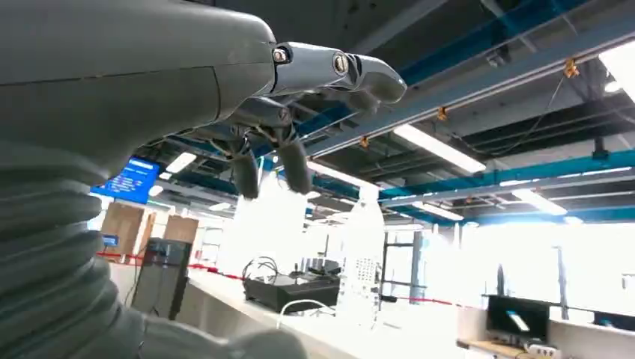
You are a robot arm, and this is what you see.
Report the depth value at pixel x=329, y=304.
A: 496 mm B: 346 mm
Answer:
A
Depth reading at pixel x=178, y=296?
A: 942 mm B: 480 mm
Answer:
A
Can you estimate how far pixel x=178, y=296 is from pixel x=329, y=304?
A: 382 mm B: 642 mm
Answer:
B
